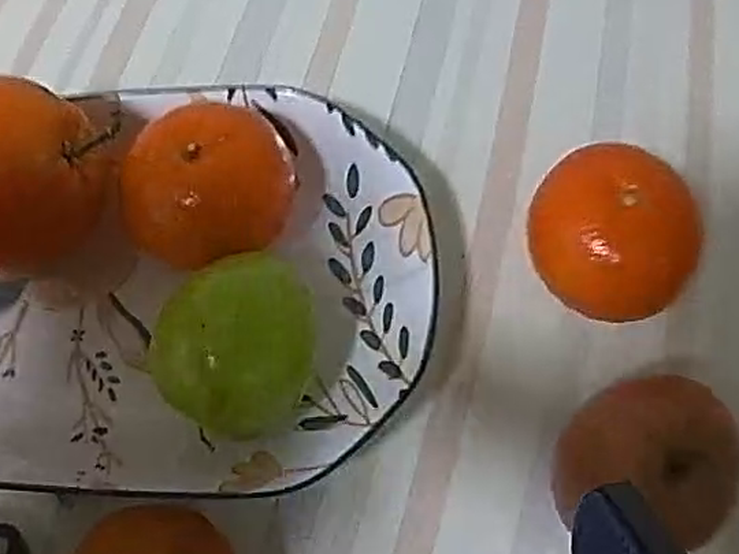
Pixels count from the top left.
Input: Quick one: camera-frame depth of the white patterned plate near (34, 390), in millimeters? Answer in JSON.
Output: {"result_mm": 312}
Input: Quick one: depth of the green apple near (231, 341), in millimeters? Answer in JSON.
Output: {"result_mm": 260}
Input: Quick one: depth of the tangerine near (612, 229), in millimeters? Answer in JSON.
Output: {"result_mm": 266}
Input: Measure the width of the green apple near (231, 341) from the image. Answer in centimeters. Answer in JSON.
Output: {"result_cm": 5.1}
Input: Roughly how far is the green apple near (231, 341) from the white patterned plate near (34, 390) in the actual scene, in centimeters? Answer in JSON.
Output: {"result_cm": 9.7}
